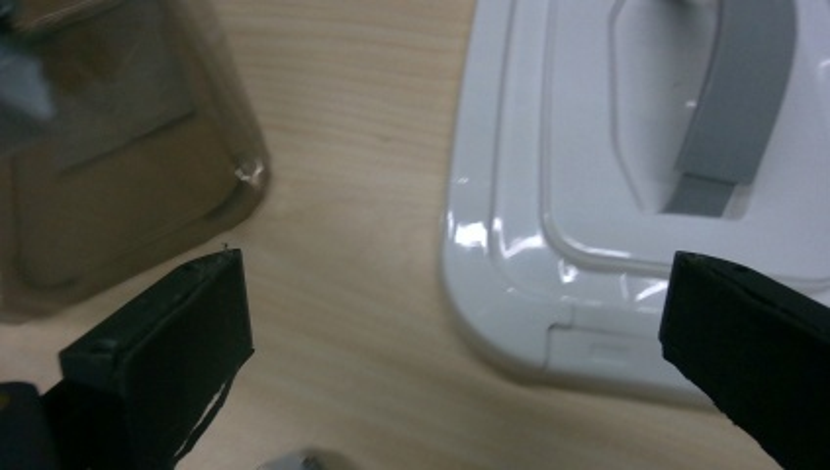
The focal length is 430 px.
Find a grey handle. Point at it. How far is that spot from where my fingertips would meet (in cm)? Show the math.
Where the fingertips would meet: at (447, 259), depth ~ 11.2 cm
Grey handle: at (750, 63), depth ~ 13.1 cm
Ahead = object depth - fingertip depth = 13.1 - 11.2 = 1.9 cm
Right of the fingertips ~ 9.6 cm
Down from the fingertips ~ -6.0 cm
Total distance = sqrt(ahead**2 + right**2 + down**2) = sqrt(1.9**2 + 9.6**2 + (-6.0)**2) = 11.5 cm
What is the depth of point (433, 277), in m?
0.159
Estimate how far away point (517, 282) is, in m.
0.143
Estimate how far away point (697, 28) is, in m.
0.183
